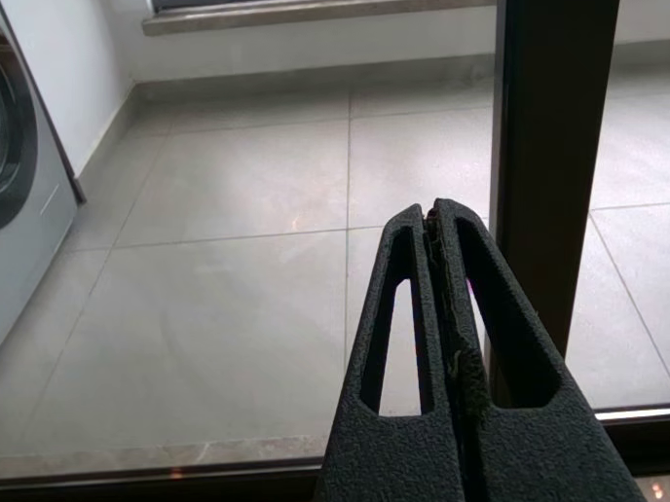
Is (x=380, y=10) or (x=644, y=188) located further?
(x=380, y=10)

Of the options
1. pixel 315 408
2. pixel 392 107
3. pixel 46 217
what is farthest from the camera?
pixel 392 107

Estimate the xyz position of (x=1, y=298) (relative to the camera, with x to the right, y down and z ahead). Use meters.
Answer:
(-0.700, 0.099, 1.377)

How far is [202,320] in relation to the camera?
140.9 centimetres

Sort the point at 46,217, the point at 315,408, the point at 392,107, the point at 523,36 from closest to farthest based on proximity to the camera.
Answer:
the point at 523,36
the point at 315,408
the point at 46,217
the point at 392,107

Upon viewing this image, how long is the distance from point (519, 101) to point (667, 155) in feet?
4.372

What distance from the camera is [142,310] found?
4.787 ft

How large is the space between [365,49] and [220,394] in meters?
1.394

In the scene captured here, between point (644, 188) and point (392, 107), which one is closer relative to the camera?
point (644, 188)

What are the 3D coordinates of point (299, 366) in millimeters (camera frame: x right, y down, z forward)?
(-68, 232, 1283)

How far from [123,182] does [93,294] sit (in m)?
0.451

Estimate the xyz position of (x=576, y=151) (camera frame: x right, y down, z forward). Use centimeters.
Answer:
(23.9, -9.9, 60.2)

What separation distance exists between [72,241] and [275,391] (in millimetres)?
766

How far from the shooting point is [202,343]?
1.361m

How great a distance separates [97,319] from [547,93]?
1.187 m

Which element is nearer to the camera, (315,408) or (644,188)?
(315,408)

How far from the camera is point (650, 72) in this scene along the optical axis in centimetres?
196.8

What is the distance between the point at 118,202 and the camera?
1.776m

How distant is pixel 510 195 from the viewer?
633 millimetres

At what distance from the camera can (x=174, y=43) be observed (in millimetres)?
2229

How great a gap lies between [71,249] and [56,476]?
72.2 centimetres

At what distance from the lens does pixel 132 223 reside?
67.30 inches

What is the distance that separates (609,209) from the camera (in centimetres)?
154.3
